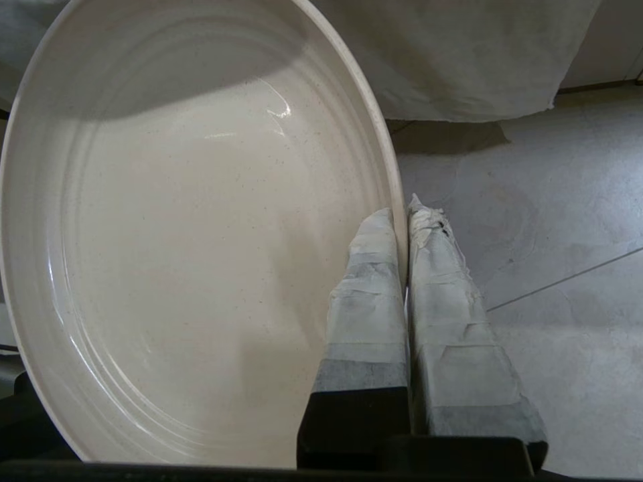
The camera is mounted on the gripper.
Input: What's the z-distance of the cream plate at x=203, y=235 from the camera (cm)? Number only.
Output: 20.3
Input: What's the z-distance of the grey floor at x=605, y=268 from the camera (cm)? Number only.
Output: 58.4
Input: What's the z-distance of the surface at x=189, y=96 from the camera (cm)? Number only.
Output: 19.8
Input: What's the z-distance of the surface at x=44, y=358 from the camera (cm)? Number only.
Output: 21.0
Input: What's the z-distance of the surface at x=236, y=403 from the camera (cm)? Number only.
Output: 19.4
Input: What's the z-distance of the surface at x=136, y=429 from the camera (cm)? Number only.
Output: 20.0
